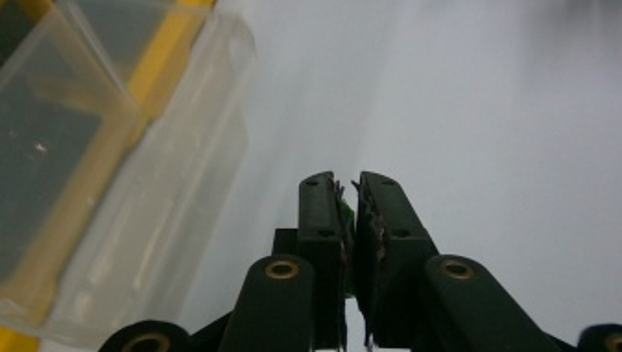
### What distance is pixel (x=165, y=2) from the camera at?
0.150 meters.

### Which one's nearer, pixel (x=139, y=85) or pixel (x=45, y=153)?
Pixel (x=45, y=153).

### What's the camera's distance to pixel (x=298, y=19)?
0.291 meters.

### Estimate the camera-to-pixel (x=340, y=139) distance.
0.242 meters.

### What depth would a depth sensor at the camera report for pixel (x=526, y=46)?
0.273 meters.

